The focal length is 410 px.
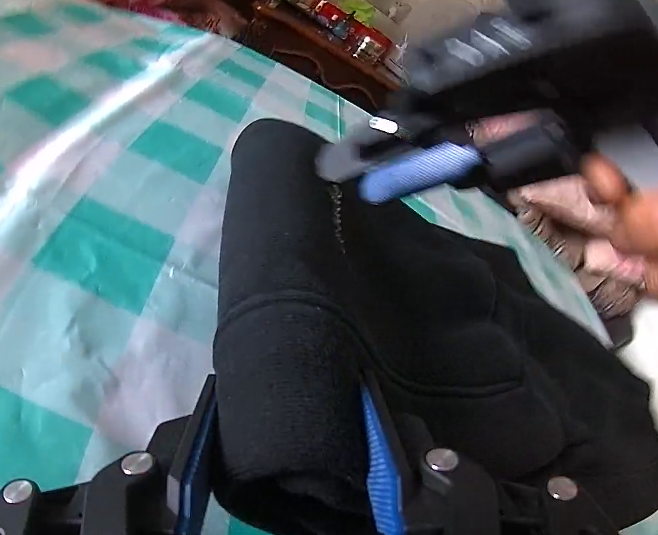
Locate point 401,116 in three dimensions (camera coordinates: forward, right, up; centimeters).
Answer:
(14.2, 2.7, 5.5)

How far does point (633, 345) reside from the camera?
1070mm

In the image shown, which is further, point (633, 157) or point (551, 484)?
point (633, 157)

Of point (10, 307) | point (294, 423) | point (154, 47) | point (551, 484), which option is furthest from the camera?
point (154, 47)

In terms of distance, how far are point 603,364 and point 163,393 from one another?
0.459 metres

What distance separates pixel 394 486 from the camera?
0.230 ft

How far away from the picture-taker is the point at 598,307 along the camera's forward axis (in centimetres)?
100.5

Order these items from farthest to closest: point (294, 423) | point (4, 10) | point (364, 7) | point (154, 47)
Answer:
point (364, 7) → point (154, 47) → point (4, 10) → point (294, 423)

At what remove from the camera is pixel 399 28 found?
1.331m

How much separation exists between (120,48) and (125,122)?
0.585ft

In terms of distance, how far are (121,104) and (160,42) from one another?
21.8 cm

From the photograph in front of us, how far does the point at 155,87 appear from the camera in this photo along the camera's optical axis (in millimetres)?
304

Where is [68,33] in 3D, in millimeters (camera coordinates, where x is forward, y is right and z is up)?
(301, -256, 243)

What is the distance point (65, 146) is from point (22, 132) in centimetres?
3.2

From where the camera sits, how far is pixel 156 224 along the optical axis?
0.200 m

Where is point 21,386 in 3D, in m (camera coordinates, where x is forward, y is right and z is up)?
(0.108, -0.106, -0.041)

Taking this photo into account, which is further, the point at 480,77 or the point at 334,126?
the point at 334,126

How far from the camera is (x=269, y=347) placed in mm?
113

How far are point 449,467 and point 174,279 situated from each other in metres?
0.151

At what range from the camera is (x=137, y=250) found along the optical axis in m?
0.181

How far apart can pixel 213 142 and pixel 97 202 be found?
12.3 cm

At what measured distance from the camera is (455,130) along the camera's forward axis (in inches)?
5.26

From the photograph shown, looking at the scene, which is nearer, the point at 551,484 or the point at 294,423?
the point at 551,484
